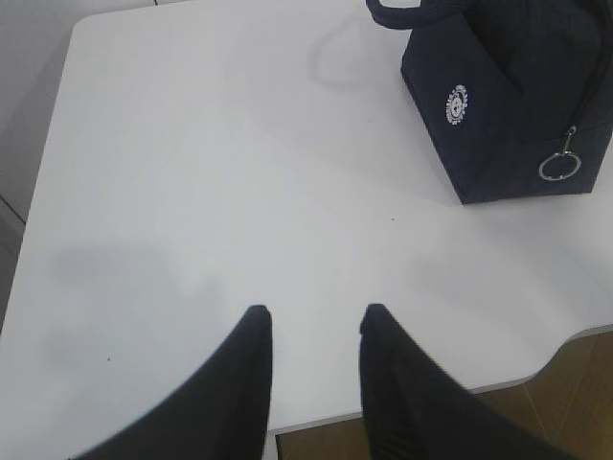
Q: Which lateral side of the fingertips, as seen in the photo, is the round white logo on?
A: right
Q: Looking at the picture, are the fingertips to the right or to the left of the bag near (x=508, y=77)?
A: left
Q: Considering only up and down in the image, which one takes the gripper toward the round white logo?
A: up
